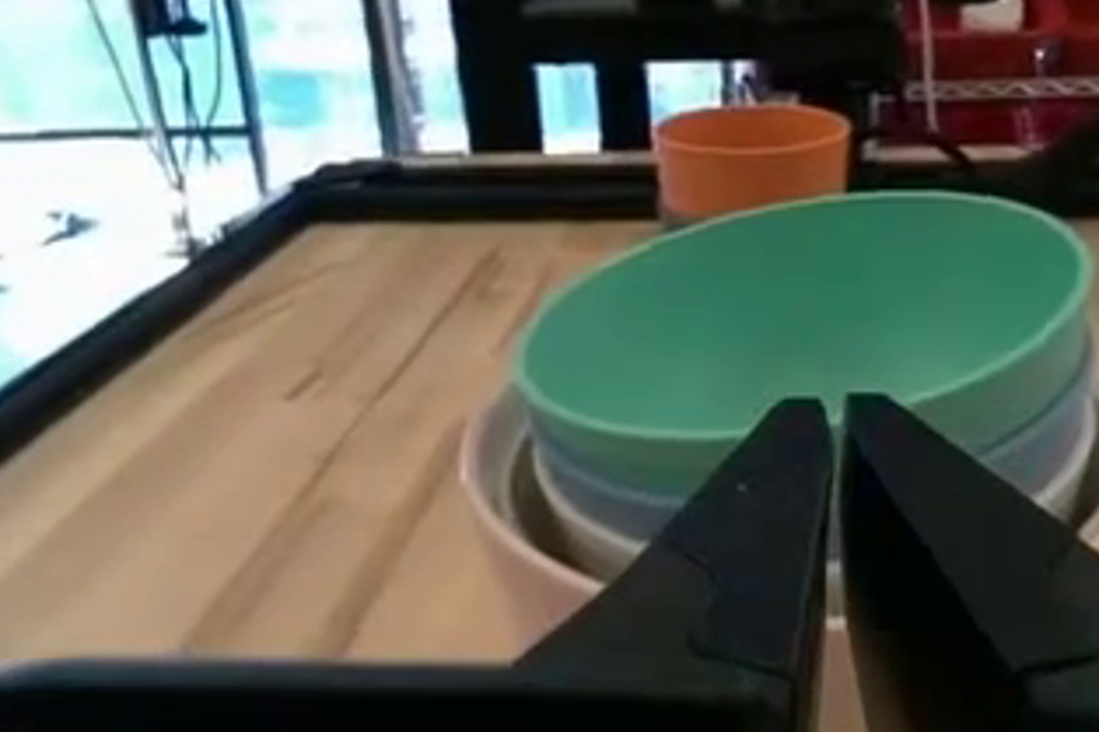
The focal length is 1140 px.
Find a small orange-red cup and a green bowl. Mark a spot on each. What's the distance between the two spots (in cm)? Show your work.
Small orange-red cup: pixel (750, 159), depth ≈ 41.9 cm
Green bowl: pixel (904, 292), depth ≈ 35.5 cm
Offset in the image plane ≈ 6.6 cm
Depth offset = 41.9 - 35.5 = 6.4 cm
Straight-line distance = √(offset in the image plane² + depth offset²) = √(6.6² + 6.4²) = 9.2 cm
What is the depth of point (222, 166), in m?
3.653
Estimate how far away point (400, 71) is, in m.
3.493
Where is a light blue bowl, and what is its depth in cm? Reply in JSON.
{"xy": [1030, 457], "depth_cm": 25.4}
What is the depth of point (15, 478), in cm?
48.3
